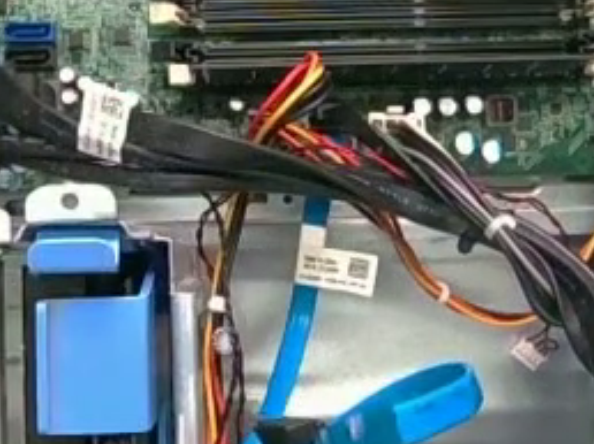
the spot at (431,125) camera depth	32.2 cm
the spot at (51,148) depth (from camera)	25.8 cm
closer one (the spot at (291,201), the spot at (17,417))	the spot at (17,417)
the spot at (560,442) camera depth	34.3 cm
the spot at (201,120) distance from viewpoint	32.2 cm
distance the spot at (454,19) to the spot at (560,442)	16.1 cm
